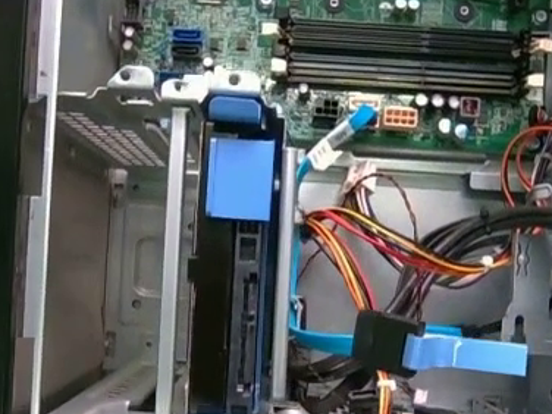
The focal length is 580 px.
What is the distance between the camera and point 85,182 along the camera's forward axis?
0.978 ft

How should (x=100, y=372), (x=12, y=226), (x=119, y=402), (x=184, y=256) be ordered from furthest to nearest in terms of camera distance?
(x=100, y=372) > (x=119, y=402) > (x=184, y=256) > (x=12, y=226)

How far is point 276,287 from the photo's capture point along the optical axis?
0.661 ft

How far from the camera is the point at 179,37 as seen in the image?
0.340 m

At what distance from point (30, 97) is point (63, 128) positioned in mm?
64

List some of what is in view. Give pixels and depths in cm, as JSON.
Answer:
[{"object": "disk", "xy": [237, 298], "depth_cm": 19.5}]

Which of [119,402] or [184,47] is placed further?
[184,47]

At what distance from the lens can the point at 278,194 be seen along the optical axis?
0.205 metres

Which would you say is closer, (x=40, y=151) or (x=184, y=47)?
(x=40, y=151)

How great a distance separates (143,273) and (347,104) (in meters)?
0.155

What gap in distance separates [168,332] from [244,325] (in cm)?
2.6

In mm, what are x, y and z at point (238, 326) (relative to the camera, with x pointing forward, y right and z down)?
(195, -13, 41)

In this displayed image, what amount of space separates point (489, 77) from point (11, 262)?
0.276 m

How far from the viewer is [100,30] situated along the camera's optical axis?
313 mm

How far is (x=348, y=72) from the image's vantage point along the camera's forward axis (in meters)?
0.340

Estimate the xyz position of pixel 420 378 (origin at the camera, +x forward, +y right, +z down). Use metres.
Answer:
(0.343, 0.088, 0.103)

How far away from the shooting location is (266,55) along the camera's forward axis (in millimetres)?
346

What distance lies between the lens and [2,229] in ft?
0.581
